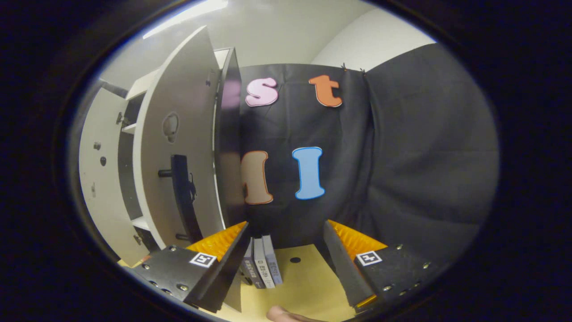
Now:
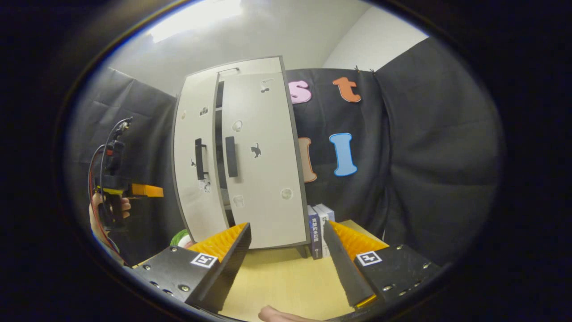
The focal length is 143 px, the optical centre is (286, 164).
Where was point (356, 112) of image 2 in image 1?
[333, 119]
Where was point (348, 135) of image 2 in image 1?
[318, 149]
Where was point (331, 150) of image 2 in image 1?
[293, 168]
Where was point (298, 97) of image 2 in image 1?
[260, 98]
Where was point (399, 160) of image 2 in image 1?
[380, 182]
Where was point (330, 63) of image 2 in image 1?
[317, 61]
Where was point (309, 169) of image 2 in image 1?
[264, 189]
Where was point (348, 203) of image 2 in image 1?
[309, 232]
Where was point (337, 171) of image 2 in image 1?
[298, 194]
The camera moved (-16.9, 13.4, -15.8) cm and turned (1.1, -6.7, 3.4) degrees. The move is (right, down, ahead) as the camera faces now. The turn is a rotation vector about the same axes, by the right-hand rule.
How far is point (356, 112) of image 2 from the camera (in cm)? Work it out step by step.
Same point in image 1: (333, 119)
Lens distortion: too large to triangulate
Depth by eye ≈ 90.6 cm
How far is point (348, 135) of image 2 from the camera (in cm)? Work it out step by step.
Same point in image 1: (318, 149)
Lens distortion: too large to triangulate
Depth by eye ≈ 90.1 cm
